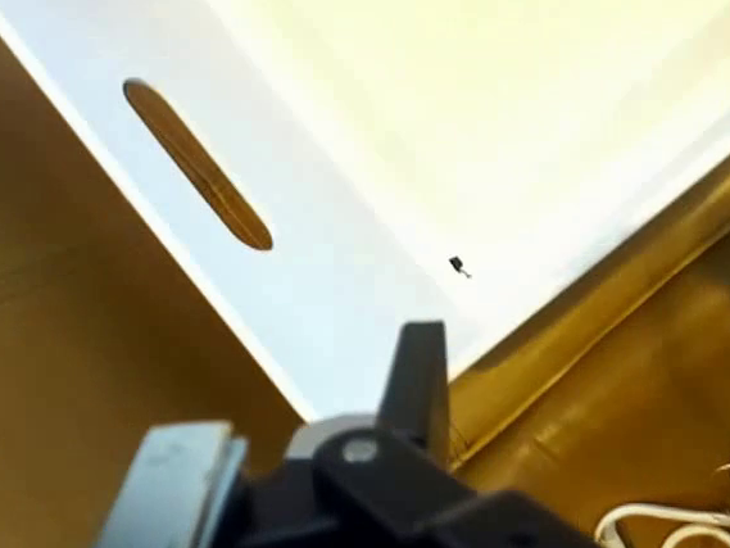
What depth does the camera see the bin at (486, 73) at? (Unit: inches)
Somewhere near 19.2 inches.

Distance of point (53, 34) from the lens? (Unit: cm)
About 42.6 centimetres from the camera.

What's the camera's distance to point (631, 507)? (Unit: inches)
Roughly 20.2 inches.

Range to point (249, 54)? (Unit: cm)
53.5 centimetres or so.

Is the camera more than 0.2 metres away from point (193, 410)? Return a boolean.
True

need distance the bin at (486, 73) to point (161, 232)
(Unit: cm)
approx 19.2 centimetres

